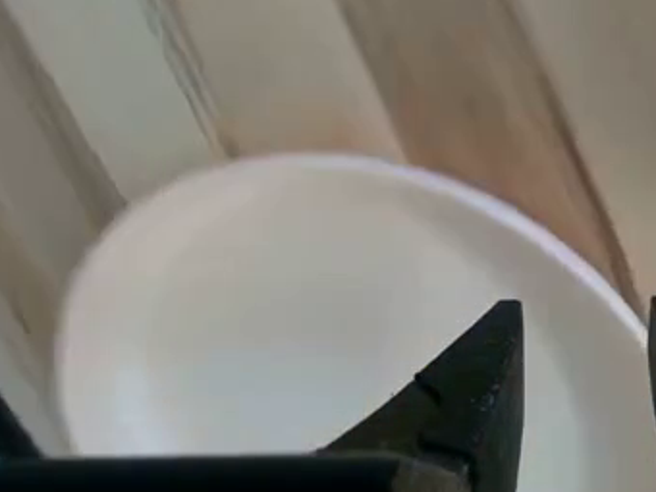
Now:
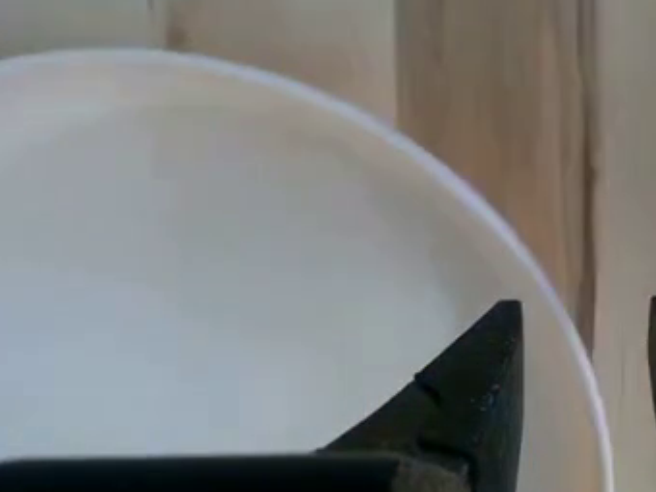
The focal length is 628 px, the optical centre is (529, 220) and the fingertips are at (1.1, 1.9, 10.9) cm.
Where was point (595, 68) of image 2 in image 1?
[532, 48]
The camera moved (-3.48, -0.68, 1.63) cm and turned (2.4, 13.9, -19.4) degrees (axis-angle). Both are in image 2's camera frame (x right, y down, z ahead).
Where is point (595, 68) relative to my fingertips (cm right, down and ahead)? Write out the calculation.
Match in image 1: (532, 48)
Lens distortion: small
Without the rotation = (532, 48) rotated by (-2.4, -13.9, 19.4) degrees = (434, 58)
Shift in x = 434 - 595 = -161 px
Pixels from centre = 434 - 529 = -95 px
Depth = (focal length * move right - pixels from centre * move ahead) / shift = (628 * (-3.48) - (-95) * 1.63) / (-161) = (-2185.44 - (-154.85)) / (-161) = -2030.59 / (-161) = 12.6 cm
Right of the camera = (x - centre x) * depth / focal length = (595 - 529) * 12.6 / 628 = 1.3 cm
Down from the camera = (y - centre y) * depth / focal length = (68 - 220) * 12.6 / 628 = -3.0 cm
Offset = (right, down, depth) - fingertips = (1.3, -3.0, 12.6) - (1.1, 1.9, 10.9) = (0.2, -4.9, 1.7) cm
Would closing now pinch that exact spot? no
